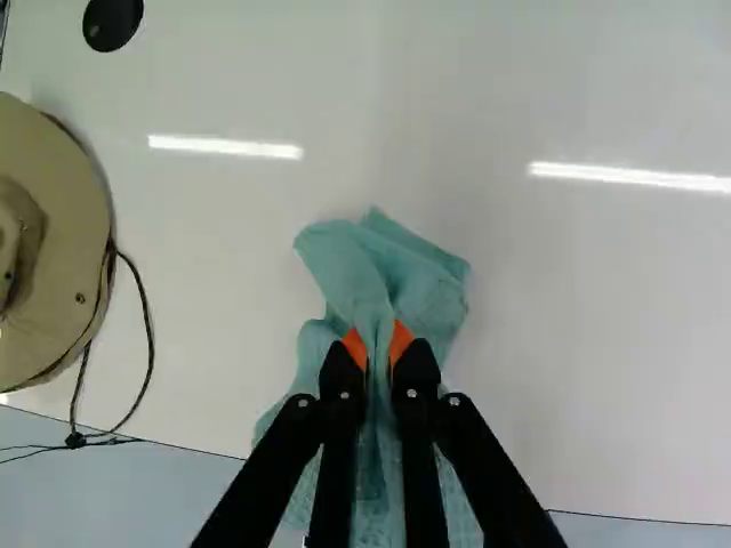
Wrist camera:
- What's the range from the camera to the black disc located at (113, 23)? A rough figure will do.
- The black disc located at (113, 23) lies at roughly 30 centimeters from the camera.
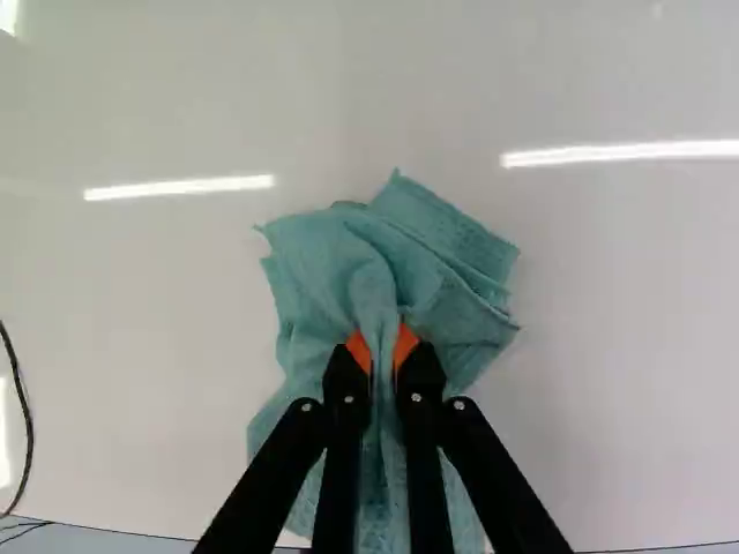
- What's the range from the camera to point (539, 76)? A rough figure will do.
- Point (539, 76) lies at roughly 20 centimeters from the camera.
